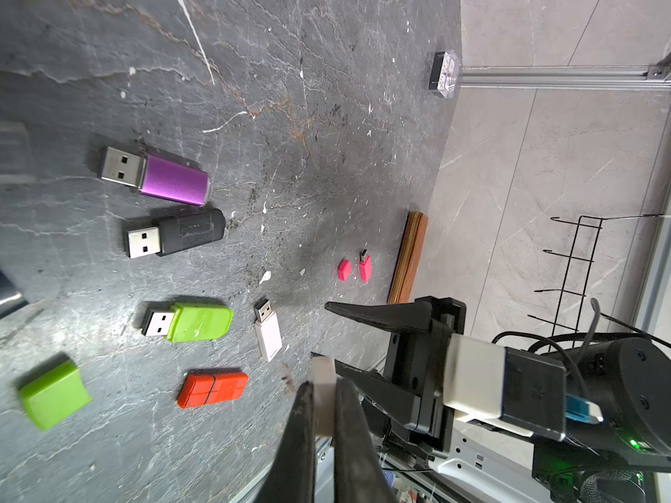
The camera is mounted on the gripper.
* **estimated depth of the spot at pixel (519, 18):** 58.9 cm
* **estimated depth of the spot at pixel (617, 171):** 66.7 cm
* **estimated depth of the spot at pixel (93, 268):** 11.4 cm
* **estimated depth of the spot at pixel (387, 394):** 20.0 cm
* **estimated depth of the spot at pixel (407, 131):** 44.5 cm
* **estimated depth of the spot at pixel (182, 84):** 12.5 cm
